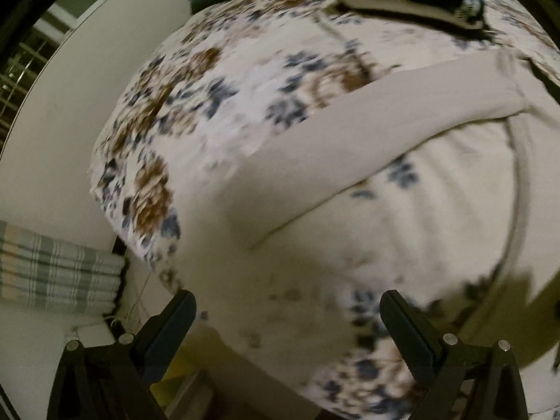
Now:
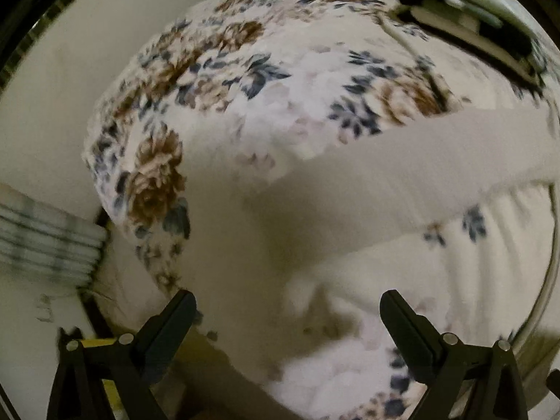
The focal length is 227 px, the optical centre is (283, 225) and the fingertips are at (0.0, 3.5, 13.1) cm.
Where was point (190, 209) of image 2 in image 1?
[178, 215]
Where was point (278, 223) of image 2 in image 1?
[236, 211]
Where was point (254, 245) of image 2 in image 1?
[224, 233]
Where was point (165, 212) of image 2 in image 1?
[161, 222]
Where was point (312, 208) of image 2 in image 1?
[257, 193]
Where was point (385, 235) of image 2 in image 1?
[318, 200]
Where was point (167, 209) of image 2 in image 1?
[163, 219]
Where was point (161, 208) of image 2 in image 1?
[158, 220]
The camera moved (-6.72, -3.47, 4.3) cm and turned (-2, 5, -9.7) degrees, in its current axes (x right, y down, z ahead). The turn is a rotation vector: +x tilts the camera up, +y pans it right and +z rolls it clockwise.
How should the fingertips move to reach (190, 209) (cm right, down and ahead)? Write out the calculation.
Match in image 1: (178, 215)
Lens distortion: too large to triangulate
Depth by eye: about 24.9 cm
Right of the camera: about -10.9 cm
Down from the camera: about -1.8 cm
Offset = (right, down, depth) - fingertips = (-10.9, -1.8, 24.9) - (0.0, 3.5, 13.1) = (-10.9, -5.3, 11.8) cm
Would closing now pinch that exact spot? no
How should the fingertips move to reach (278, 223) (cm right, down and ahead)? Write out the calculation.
Match in image 1: (236, 211)
Lens distortion: small
Corrected for the turn = (236, 211) rotated by (2, -5, 9.7) degrees = (219, 193)
Shift in x = 219 - 278 = -59 px
Pixels from centre = 219 - 283 = -64 px
Depth = (focal length * move right - pixels from centre * move ahead) / shift = (227 * (-6.72) - (-64) * 4.3) / (-59) = (-1525.44 - (-275.2)) / (-59) = -1250.24 / (-59) = 21.2 cm
Right of the camera = (x - centre x) * depth / focal length = (278 - 283) * 21.2 / 227 = -0.5 cm
Down from the camera = (y - centre y) * depth / focal length = (223 - 225) * 21.2 / 227 = -0.2 cm
Offset = (right, down, depth) - fingertips = (-0.5, -0.2, 21.2) - (0.0, 3.5, 13.1) = (-0.5, -3.7, 8.1) cm
Would closing now pinch that exact spot? no
